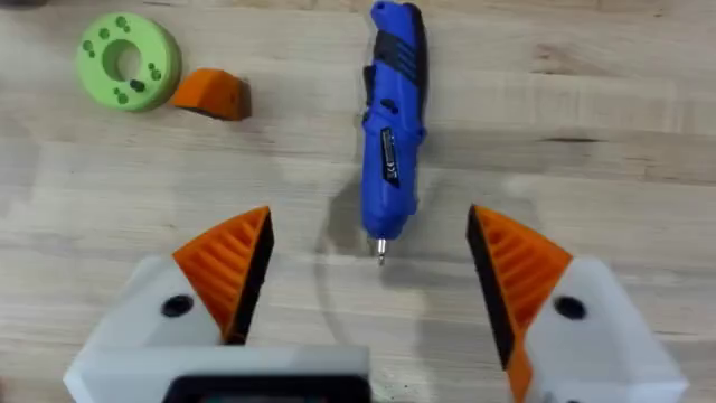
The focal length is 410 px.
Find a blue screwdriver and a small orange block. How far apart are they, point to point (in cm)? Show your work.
Blue screwdriver: at (396, 72), depth ≈ 34.1 cm
Small orange block: at (213, 93), depth ≈ 32.7 cm
Offset across the image ≈ 14.9 cm
Depth offset = 34.1 - 32.7 = 1.4 cm
Straight-line distance = √(offset across the image² + depth offset²) = √(14.9² + 1.4²) = 15.0 cm
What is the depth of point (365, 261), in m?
0.391
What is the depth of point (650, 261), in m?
0.374
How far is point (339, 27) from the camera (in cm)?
37.9
